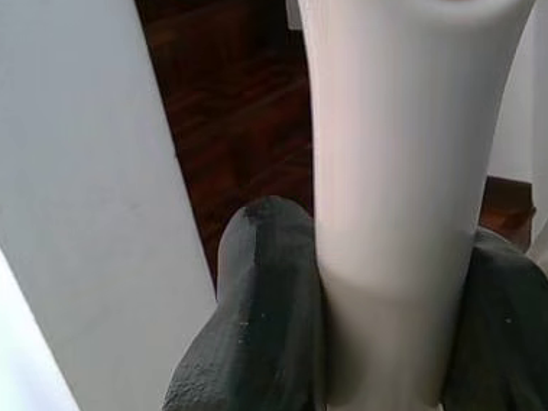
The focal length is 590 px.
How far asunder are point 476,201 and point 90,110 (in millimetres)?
366

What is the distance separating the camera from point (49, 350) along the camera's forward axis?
42.1 cm

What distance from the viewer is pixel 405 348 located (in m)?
0.077

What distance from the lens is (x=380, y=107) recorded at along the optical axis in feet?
0.198

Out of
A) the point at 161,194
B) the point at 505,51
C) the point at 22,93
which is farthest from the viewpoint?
the point at 161,194

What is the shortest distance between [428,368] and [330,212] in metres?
0.028

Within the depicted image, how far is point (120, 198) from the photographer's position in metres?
0.433

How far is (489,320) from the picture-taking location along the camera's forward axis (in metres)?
0.066

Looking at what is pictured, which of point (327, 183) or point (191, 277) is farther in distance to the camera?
point (191, 277)

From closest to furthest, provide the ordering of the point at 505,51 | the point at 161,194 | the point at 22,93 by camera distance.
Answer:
the point at 505,51 < the point at 22,93 < the point at 161,194

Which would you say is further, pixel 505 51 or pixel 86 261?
pixel 86 261

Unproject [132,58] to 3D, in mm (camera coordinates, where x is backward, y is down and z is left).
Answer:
(-415, -101, 96)

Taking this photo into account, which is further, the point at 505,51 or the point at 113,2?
the point at 113,2

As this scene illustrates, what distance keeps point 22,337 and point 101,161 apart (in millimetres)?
144

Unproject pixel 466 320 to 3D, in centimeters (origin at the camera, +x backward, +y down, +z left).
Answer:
(-7.2, 1.4, -2.4)

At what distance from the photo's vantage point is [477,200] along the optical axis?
0.071 meters

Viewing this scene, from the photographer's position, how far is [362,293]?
7.3 centimetres

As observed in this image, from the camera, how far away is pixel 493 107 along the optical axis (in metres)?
0.064

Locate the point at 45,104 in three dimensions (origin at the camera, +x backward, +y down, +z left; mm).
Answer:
(-378, -62, 140)

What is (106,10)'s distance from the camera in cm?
39.2

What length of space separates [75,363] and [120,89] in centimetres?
19.7

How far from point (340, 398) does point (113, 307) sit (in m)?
0.386
